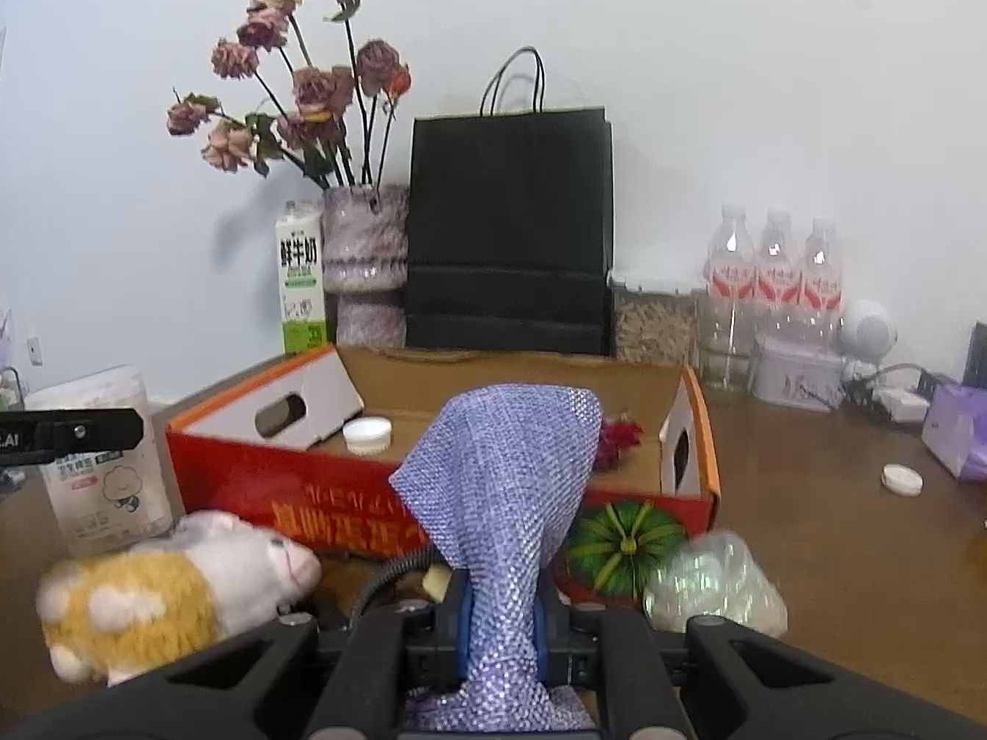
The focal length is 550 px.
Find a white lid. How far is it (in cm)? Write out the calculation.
Position in the image: (366, 435)
Opposite edges: (344, 442), (392, 430)
Size in the image = sqrt((392 - 344)**2 + (442 - 430)**2) = 49 px
Physical size ~ 4.1 cm
Distance from the camera = focal length * physical size / size in the image = 550 * 4.1 / 49 = 46.0 cm
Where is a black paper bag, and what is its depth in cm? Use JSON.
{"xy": [509, 232], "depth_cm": 61.8}
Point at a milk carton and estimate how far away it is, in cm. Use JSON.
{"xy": [300, 283], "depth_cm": 73.6}
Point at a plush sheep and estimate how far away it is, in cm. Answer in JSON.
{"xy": [170, 591], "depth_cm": 16.9}
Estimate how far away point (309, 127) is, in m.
0.538
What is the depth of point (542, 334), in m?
0.649
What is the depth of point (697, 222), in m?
0.643
